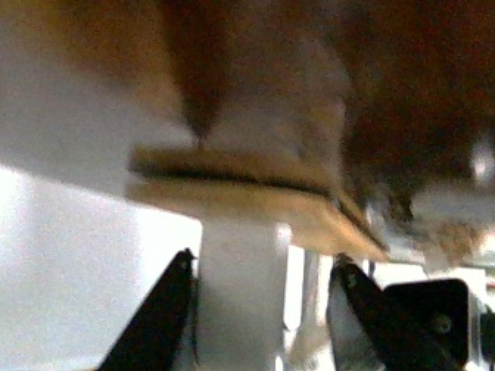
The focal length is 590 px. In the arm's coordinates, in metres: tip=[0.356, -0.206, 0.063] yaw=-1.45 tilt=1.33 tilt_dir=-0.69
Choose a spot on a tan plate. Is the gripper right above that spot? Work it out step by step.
Tan plate: at (245, 192)
Going straight down, the gripper lands at: (249, 258)
Gap right in the picture ≈ -0.020 m
Gap up in the picture ≈ 0.009 m
Picture right, in the arm's axes = (cos(yaw), sin(yaw)) = (cos(-1.45), sin(-1.45)) = (0.121, -0.993)
Picture up, in the arm's axes = (-sin(yaw), cos(yaw)) = (0.993, 0.121)
Move = gap right × picture right + gap up × picture up = -0.020 × (0.121, -0.993) + 0.009 × (0.993, 0.121) = (0.007, 0.021) m
Target = tip + move = (0.356, -0.206) + (0.007, 0.021) = (0.363, -0.185) m
Length of the move = √(0.007² + 0.021²) = 0.022 m
Lined up (within 0.02 m)? 0.022 ≥ 0.02, so no
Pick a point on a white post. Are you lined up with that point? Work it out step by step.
White post: at (245, 304)
Going straight down, the gripper lands at: (249, 258)
Gap right in the picture ≈ -0.017 m
Gap up in the picture ≈ -0.006 m
Picture right, in the arm's axes = (cos(yaw), sin(yaw)) = (cos(-1.45), sin(-1.45)) = (0.121, -0.993)
Picture up, in the arm's axes = (-sin(yaw), cos(yaw)) = (0.993, 0.121)
Move = gap right × picture right + gap up × picture up = -0.017 × (0.121, -0.993) + (-0.006) × (0.993, 0.121) = (-0.008, 0.016) m
Target = tip + move = (0.356, -0.206) + (-0.008, 0.016) = (0.348, -0.190) m
Length of the move = √((-0.008)² + 0.016²) = 0.018 m
Lined up (within 0.02 m)? 0.018 < 0.02, so yes
